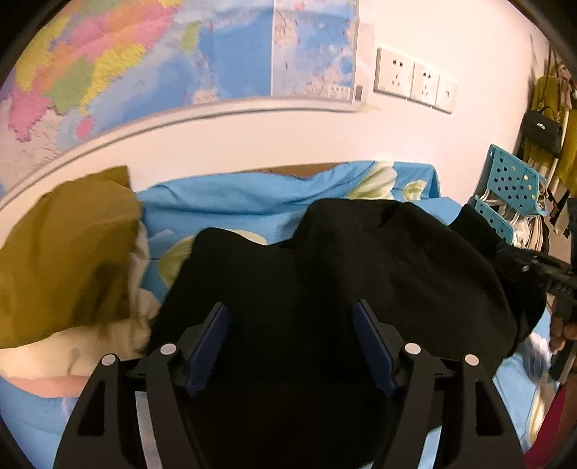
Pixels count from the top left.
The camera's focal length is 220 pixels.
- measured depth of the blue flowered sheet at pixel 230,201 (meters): 0.309
